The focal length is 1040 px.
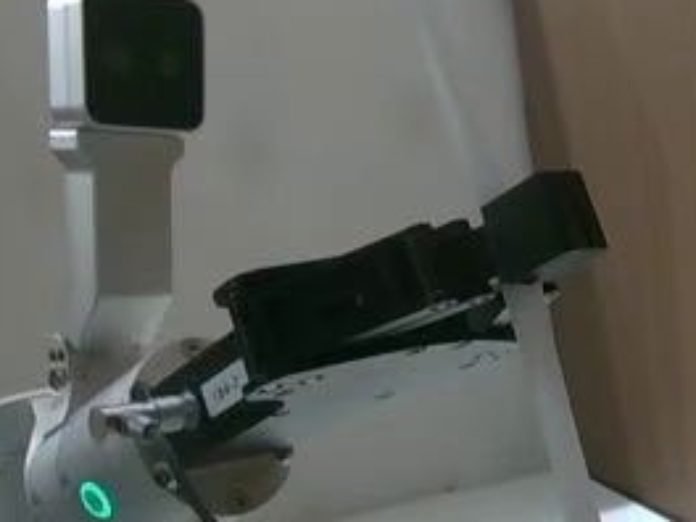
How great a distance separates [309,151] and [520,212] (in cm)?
74.0

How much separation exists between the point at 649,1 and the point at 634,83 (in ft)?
0.21

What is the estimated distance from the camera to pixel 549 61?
922 millimetres

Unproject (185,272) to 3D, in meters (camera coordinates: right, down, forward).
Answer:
(-0.140, 0.013, 0.936)

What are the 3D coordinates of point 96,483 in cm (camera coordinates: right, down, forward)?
(-7.6, 6.8, 31.9)

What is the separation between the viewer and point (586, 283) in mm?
921

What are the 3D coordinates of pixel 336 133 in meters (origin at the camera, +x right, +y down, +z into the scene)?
(-0.008, -0.112, 0.956)

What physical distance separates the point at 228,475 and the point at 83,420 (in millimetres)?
57

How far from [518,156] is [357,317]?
793 mm

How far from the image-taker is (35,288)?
0.91m

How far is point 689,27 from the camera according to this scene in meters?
0.70

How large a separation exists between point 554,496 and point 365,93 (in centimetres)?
41.0

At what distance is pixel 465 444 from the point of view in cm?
101.3

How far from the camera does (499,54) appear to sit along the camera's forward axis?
3.230 feet

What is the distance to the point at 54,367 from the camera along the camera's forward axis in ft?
1.19

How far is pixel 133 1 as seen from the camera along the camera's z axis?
0.33m

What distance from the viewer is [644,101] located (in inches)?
30.23
